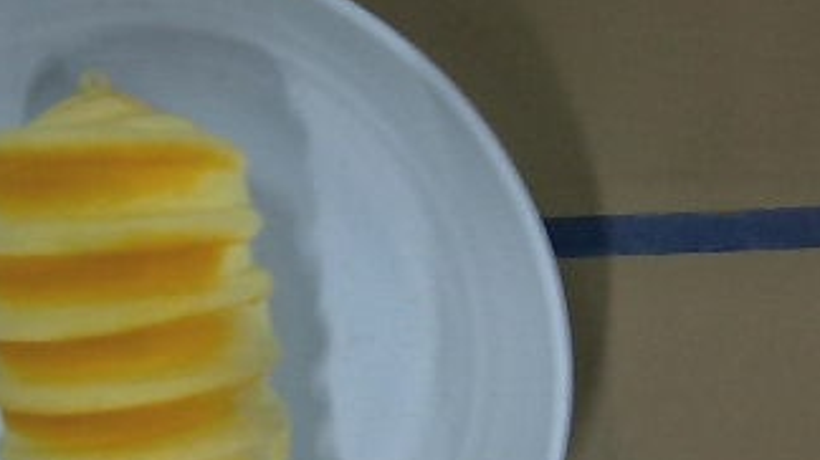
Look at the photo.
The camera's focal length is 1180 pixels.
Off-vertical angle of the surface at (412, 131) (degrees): 43°
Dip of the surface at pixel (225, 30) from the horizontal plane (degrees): 44°
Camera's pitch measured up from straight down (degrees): 13°
